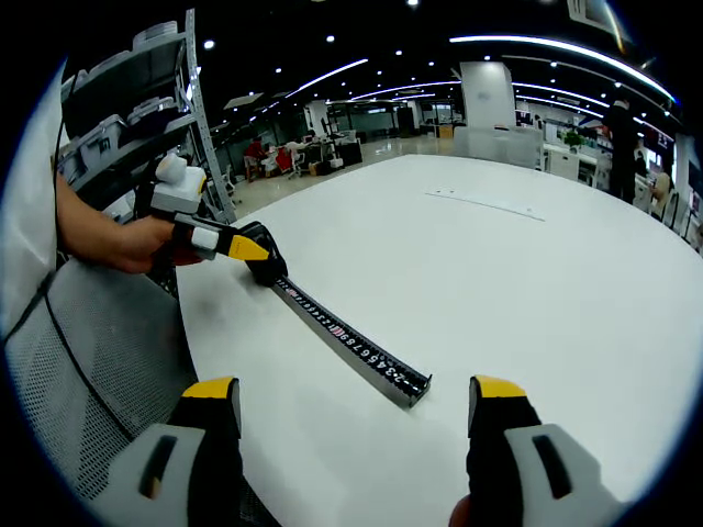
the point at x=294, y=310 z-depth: 271 mm.
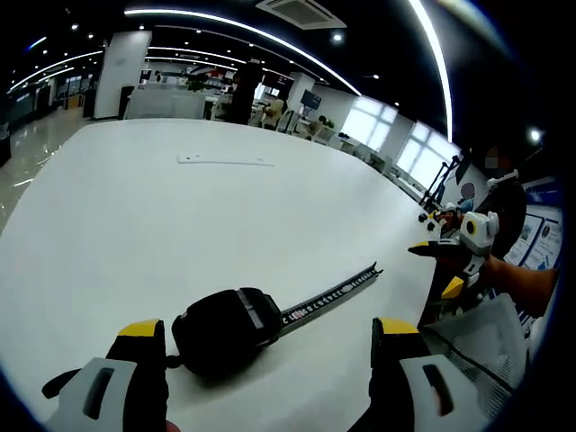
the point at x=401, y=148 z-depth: 4301 mm.
